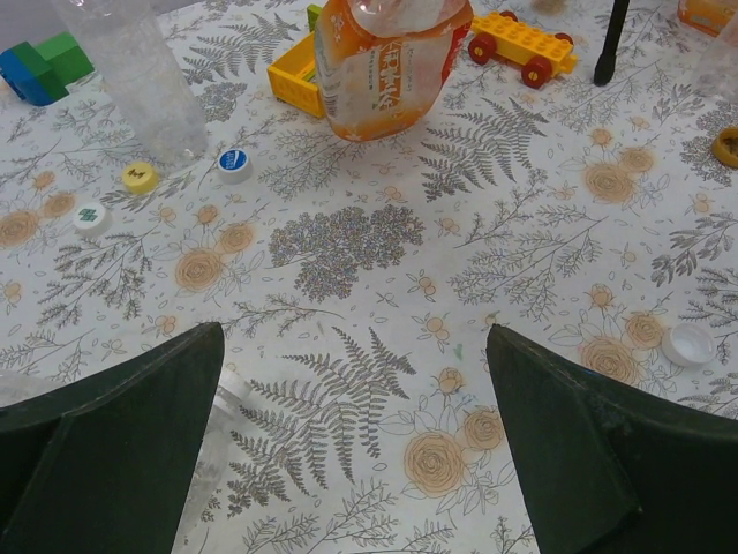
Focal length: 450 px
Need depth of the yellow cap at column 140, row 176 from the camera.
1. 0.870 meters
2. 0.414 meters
2

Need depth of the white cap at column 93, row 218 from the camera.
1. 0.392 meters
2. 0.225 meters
1

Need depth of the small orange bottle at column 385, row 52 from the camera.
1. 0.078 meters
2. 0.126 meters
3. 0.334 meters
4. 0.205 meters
3

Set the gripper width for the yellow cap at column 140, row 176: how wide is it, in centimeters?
3.0 centimeters

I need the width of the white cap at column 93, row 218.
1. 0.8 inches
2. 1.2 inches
2

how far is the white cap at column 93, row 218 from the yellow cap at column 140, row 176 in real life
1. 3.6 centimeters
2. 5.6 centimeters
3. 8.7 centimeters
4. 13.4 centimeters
2

